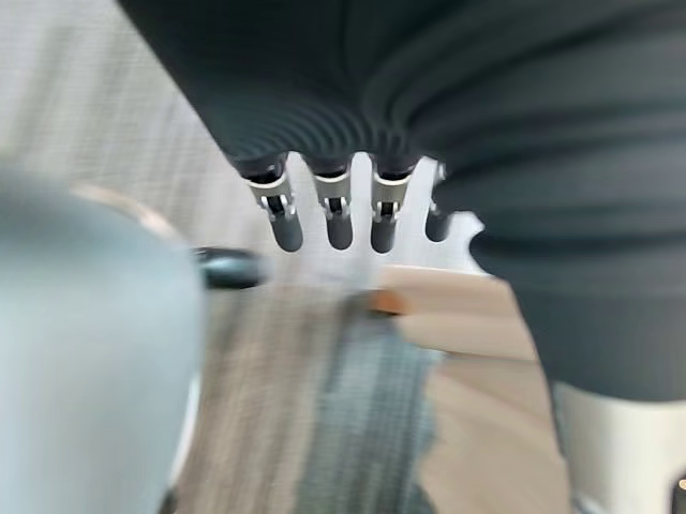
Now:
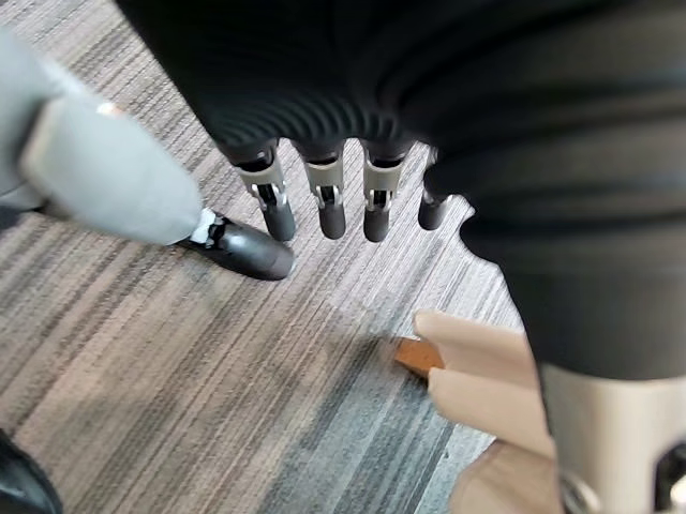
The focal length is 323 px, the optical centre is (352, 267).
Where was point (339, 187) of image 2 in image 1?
moved
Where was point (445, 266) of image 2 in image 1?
hidden
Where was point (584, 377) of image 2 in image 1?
on the gripper
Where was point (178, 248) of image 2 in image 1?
hidden
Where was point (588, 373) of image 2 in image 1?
on the gripper
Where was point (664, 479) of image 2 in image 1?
on the gripper
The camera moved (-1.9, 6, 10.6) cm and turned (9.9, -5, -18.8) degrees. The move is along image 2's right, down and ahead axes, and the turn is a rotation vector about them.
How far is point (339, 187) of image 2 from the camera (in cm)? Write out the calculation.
Same point in image 1: it moved, so can't triangulate
Depth ≈ 15.6 cm
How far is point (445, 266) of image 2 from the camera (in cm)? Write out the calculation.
Same point in image 1: hidden, so can't triangulate
Depth ≈ 53.2 cm
